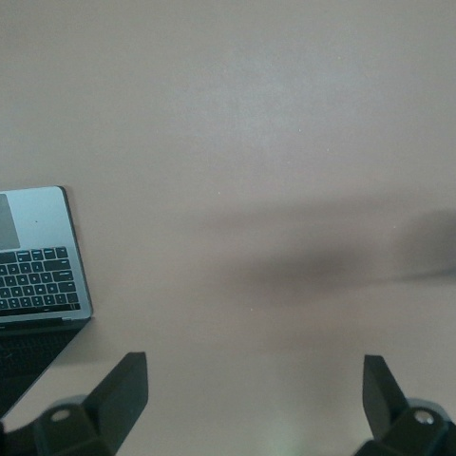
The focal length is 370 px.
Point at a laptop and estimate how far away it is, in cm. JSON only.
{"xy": [32, 294], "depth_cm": 57.0}
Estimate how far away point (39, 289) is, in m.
0.568
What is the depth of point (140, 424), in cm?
63.1
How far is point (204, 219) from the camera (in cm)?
54.9
